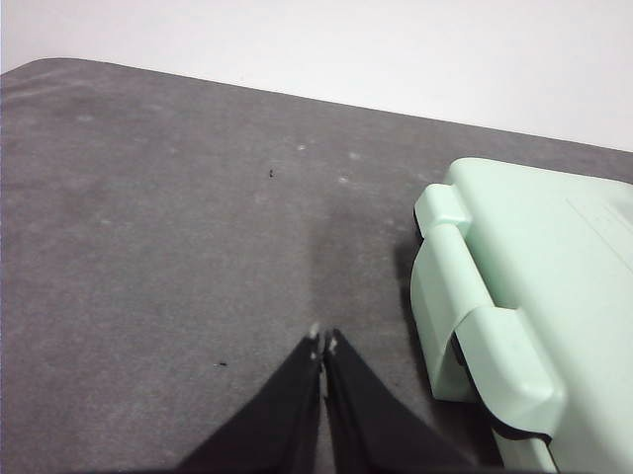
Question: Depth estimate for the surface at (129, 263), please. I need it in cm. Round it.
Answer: 31

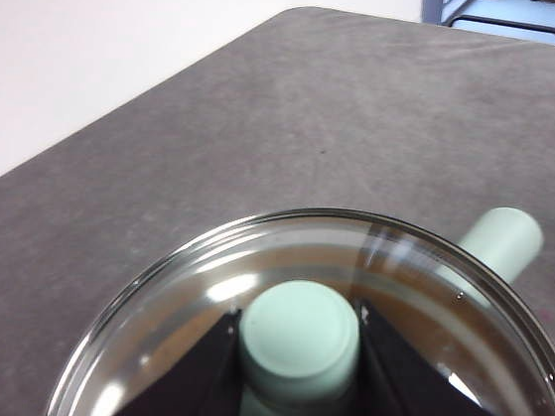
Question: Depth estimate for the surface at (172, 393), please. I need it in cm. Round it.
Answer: 8

